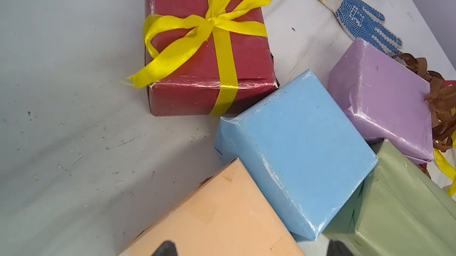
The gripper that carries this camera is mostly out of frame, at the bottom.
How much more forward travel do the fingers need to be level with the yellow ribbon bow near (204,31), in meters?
0.195 m
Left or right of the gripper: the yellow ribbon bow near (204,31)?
left
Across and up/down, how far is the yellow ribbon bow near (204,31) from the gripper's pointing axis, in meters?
0.053 m left, 0.049 m up
